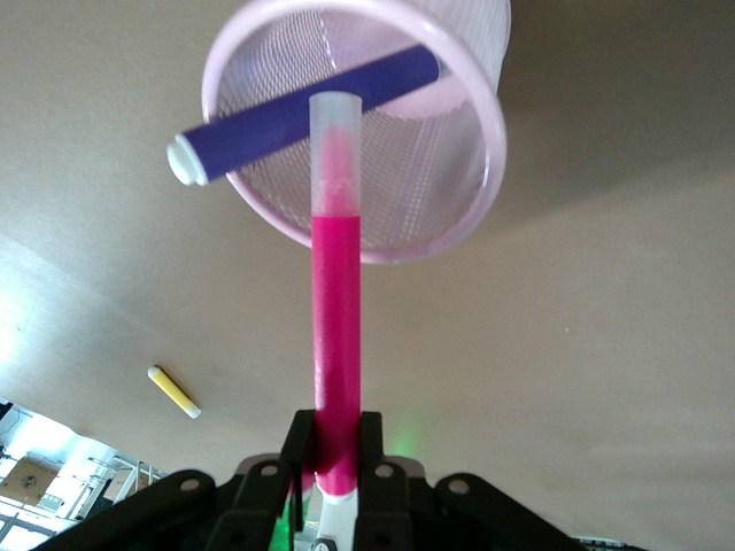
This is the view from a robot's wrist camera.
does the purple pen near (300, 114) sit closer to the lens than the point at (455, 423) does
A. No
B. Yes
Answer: B. Yes
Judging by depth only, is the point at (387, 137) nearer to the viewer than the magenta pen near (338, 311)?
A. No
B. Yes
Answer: A. No
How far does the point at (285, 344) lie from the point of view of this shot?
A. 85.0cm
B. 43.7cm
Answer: B. 43.7cm
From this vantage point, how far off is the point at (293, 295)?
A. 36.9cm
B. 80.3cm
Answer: A. 36.9cm
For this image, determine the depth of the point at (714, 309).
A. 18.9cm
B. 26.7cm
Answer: B. 26.7cm
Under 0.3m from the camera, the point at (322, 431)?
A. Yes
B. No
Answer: A. Yes
